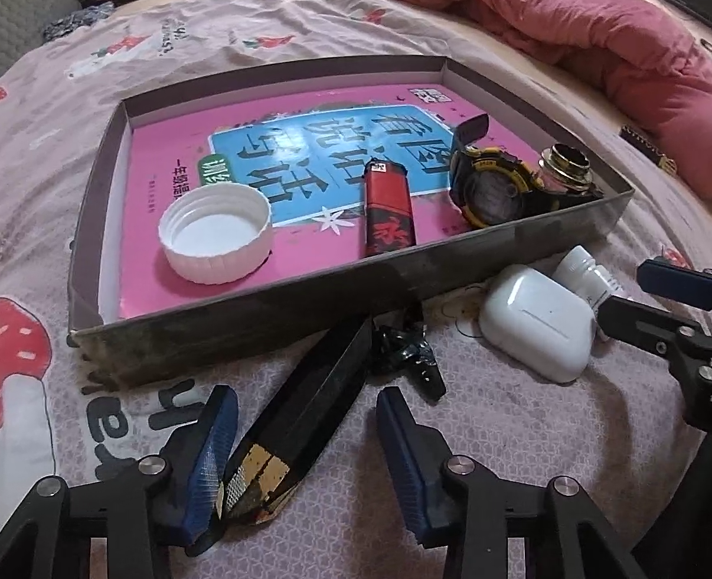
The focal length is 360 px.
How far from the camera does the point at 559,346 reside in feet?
0.46

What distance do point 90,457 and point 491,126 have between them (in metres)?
0.33

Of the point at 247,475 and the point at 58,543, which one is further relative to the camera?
the point at 247,475

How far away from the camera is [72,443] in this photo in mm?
92

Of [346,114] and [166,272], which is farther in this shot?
[346,114]

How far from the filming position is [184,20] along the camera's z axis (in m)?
0.47

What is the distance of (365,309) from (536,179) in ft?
0.33

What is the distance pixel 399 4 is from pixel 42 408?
109.8 centimetres

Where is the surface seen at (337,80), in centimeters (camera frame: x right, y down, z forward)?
(-1.1, -18.2, 28.0)

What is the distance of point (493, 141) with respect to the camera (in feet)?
0.81

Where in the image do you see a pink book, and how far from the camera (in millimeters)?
(175,155), 205 millimeters

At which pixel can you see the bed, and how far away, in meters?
[20, 144], 0.217 meters

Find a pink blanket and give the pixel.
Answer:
(581, 14)

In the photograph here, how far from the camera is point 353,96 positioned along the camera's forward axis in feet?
0.90

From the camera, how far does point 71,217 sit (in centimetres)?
16.8

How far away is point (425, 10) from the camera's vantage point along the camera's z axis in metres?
0.74

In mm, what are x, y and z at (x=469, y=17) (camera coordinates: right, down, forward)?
(327, -719, 740)

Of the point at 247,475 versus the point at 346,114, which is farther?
the point at 346,114

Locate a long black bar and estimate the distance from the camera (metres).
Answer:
(310, 398), 0.111 metres

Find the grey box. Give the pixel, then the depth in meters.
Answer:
(257, 309), 0.113 meters

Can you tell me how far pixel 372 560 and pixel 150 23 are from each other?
32.15 inches

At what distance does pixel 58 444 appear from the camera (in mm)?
90

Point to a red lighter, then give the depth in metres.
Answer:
(388,208), 0.164 metres
